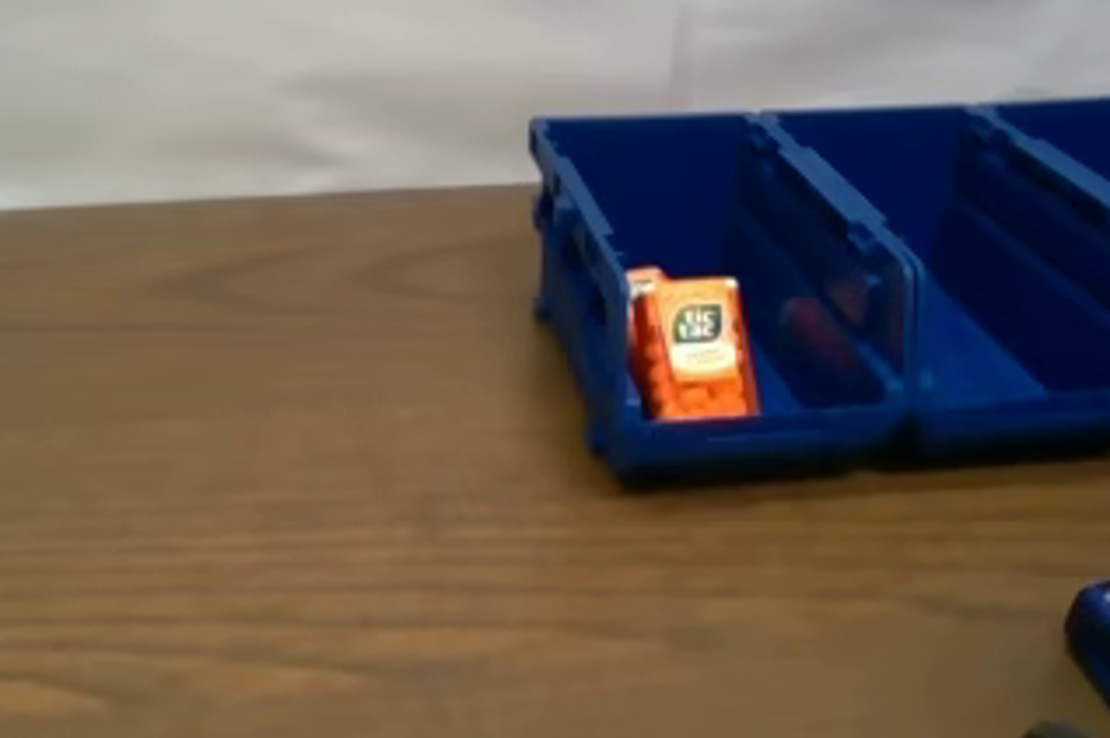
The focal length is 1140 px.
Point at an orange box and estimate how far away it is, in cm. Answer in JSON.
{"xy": [691, 344], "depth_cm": 39.9}
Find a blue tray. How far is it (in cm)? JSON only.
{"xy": [1052, 274], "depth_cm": 43.9}
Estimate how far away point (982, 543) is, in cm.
37.2
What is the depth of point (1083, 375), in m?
0.42
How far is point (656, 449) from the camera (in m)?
0.37
